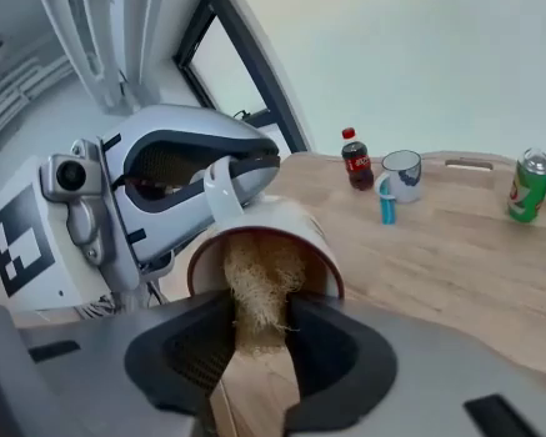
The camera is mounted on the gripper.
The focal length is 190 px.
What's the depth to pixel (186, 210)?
0.098m
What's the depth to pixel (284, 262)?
0.108m
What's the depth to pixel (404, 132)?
0.711m
